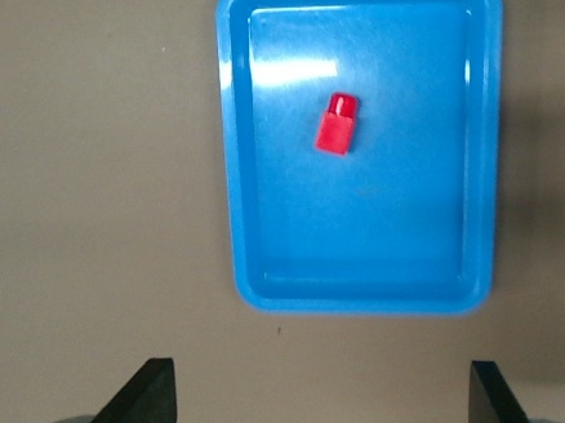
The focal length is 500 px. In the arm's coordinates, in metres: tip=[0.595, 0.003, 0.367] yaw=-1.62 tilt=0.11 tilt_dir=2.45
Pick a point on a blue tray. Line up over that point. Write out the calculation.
Blue tray: at (379, 228)
Where the gripper would land: (367, 198)
Offset right in the image ≈ 0.013 m
Offset up in the image ≈ -0.033 m
Image right, in the arm's axes = (cos(yaw), sin(yaw)) = (cos(-1.62), sin(-1.62)) = (-0.049, -0.999)
Image up, in the arm's axes = (-sin(yaw), cos(yaw)) = (0.999, -0.049)
Move = offset right * image right + offset up * image up = 0.013 * (-0.049, -0.999) + (-0.033) * (0.999, -0.049) = (-0.034, -0.011) m
New position = tip + move = (0.595, 0.003) + (-0.034, -0.011) = (0.561, -0.008) m
Distance to move = sqrt((-0.034)^2 + (-0.011)^2) = 0.036 m
Lined up to begin with (within 0.02 m)? 0.036 >= 0.02, so no
